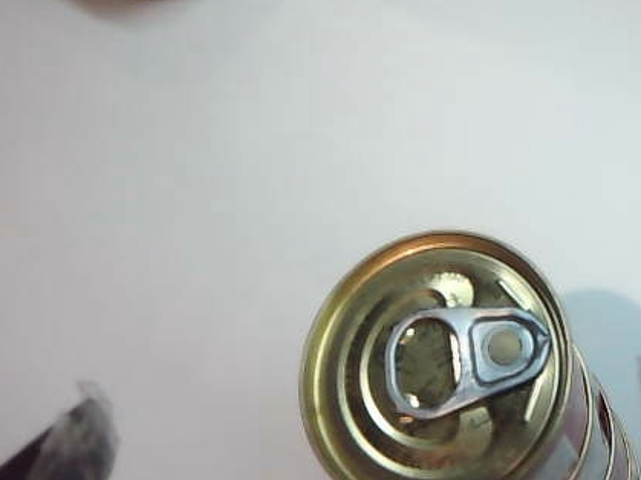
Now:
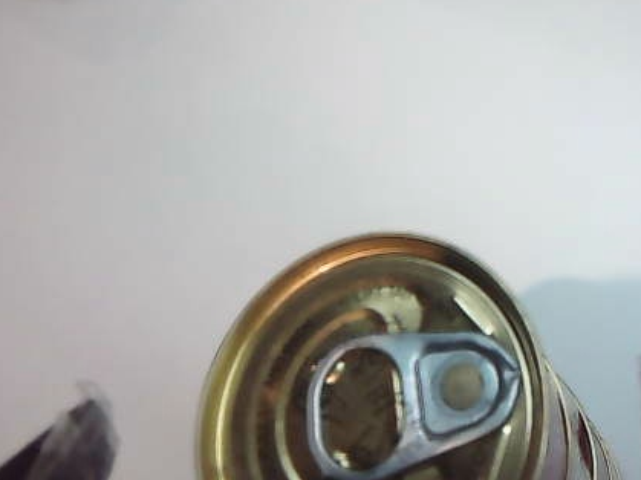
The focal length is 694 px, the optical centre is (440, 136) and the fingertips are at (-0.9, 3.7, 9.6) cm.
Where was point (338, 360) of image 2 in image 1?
[408, 326]
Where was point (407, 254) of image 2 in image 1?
[462, 248]
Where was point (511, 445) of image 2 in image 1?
[543, 392]
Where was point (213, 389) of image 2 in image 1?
[312, 344]
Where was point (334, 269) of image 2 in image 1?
[405, 258]
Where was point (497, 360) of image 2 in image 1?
[533, 327]
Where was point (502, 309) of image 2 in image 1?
[537, 290]
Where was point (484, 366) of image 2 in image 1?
[522, 332]
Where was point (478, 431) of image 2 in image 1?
[517, 380]
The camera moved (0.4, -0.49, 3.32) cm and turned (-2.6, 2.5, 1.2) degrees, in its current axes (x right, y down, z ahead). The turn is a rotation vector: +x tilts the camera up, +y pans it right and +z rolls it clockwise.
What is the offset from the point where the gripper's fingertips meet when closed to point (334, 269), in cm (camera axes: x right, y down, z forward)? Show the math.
Match in image 1: (405, 258)
Lens distortion: small
With the camera's turn undone = (405, 258) rotated by (2.6, -2.5, -1.2) degrees = (377, 227)
Shift in x = 377 − 334 = 43 px
Pixels from centre = 377 − 440 = -63 px
Depth = (focal length × move right − pixels from centre × move ahead) ÷ shift = (694 × 0.4 − (-63) × 3.32) ÷ 43 = (277.6 − (-209.16)) ÷ 43 = 486.76 ÷ 43 = 11.3 cm
Right of the camera = (x − centre x) × depth ÷ focal length = (334 − 440) × 11.3 ÷ 694 = -1.7 cm
Down from the camera = (y − centre y) × depth ÷ focal length = (269 − 136) × 11.3 ÷ 694 = 2.2 cm
Offset = (right, down, depth) − fingertips = (-1.7, 2.2, 11.3) − (-0.9, 3.7, 9.6) = (-0.8, -1.5, 1.7) cm
Would the fingertips close on that exact spot? no
